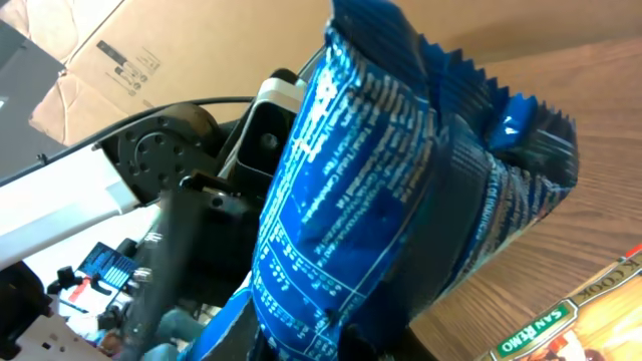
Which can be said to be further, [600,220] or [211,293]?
[600,220]

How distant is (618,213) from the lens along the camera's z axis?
1.006ft

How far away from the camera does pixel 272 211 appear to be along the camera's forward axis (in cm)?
6.6

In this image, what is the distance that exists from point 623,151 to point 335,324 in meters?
0.427

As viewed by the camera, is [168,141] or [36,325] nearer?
[168,141]

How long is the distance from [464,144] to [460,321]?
1.188 ft

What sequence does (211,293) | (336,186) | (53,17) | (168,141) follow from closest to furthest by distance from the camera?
(336,186) < (211,293) < (168,141) < (53,17)

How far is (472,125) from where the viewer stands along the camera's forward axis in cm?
7.1

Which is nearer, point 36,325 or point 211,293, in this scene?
point 211,293

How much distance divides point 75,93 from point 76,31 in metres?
0.155

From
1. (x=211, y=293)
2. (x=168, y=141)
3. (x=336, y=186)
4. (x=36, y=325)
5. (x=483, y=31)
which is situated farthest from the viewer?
(x=483, y=31)

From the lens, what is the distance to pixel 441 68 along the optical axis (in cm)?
7.0

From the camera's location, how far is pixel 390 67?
0.061 meters

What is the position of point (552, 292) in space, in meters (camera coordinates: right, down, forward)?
(0.223, 0.108, 0.307)

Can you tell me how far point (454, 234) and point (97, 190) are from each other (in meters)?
0.250

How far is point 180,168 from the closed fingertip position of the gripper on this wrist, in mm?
173

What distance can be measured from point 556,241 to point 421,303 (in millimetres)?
351

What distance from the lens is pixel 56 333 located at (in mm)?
324

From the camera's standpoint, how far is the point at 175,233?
17.1 centimetres

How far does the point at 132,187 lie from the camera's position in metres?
0.234

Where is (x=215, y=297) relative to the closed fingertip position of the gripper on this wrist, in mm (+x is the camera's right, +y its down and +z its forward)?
(-57, 31, 87)

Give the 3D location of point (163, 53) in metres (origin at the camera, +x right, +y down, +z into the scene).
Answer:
(-0.409, -0.330, 0.852)

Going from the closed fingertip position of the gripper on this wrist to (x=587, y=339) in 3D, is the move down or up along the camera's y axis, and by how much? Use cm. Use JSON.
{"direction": "down", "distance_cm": 8.2}

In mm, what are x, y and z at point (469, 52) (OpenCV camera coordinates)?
(325, -270, 692)

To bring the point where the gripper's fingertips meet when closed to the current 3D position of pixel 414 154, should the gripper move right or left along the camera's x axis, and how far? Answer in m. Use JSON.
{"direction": "right", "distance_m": 0.017}

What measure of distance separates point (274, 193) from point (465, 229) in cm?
3.9

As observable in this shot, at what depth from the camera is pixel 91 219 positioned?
9.38 inches
